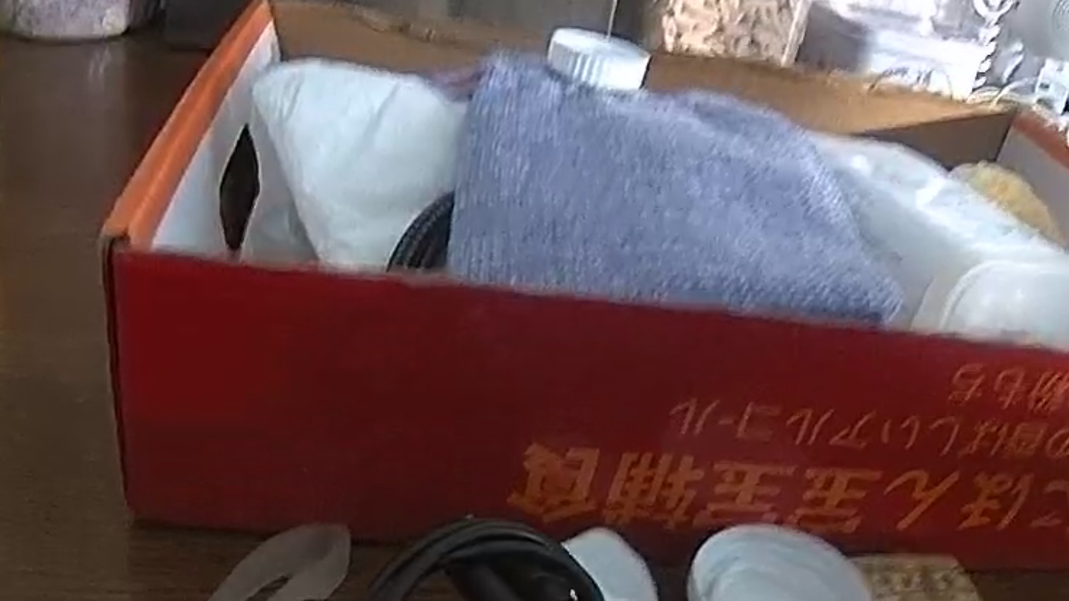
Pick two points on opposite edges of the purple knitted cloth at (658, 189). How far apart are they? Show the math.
Physical size ≈ 9.8 cm
Edge pixels: (459, 164), (851, 214)
Size in the image = √((851 − 459)² + (214 − 164)²) = 395 px
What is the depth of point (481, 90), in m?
0.29
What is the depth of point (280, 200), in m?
0.27
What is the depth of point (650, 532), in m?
0.24
